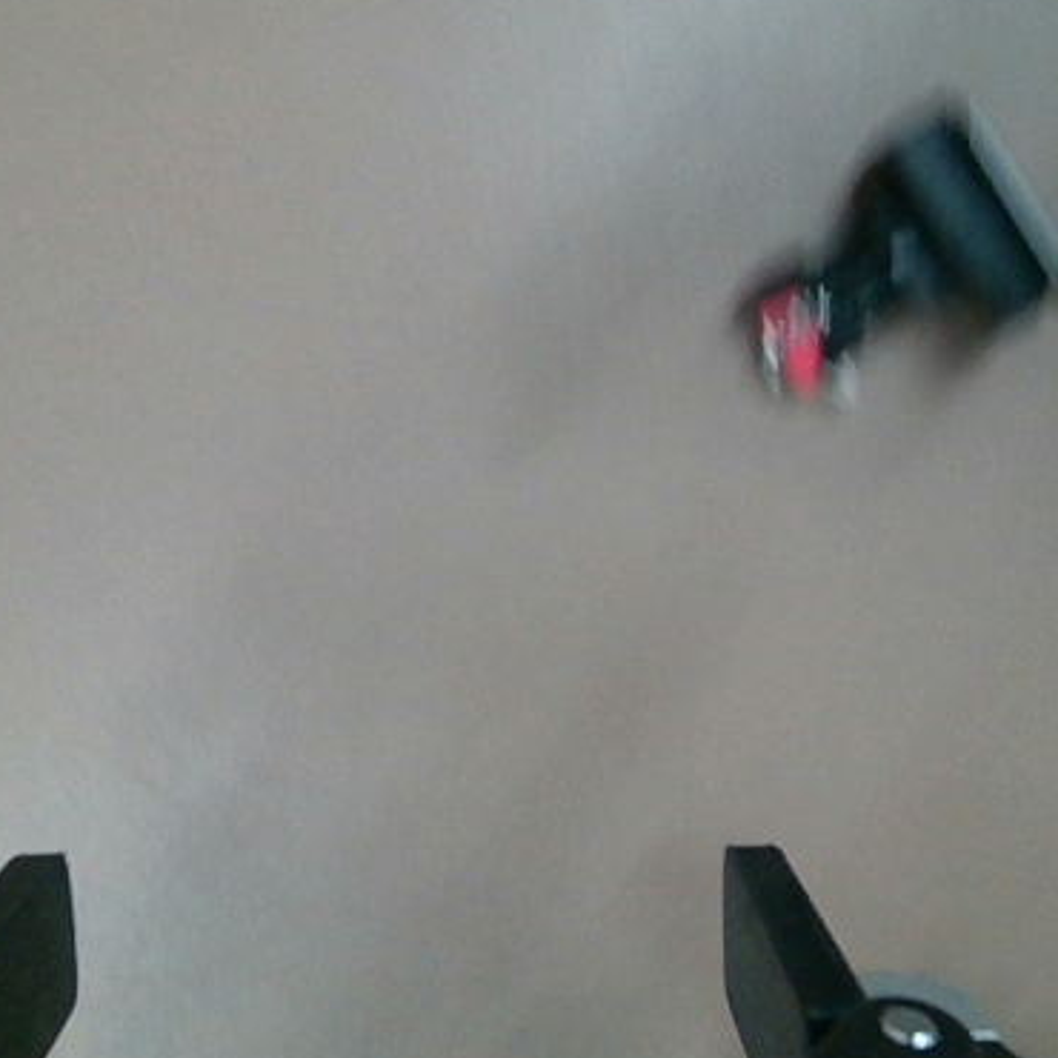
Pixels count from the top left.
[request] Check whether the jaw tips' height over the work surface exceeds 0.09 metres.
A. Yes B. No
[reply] A. Yes
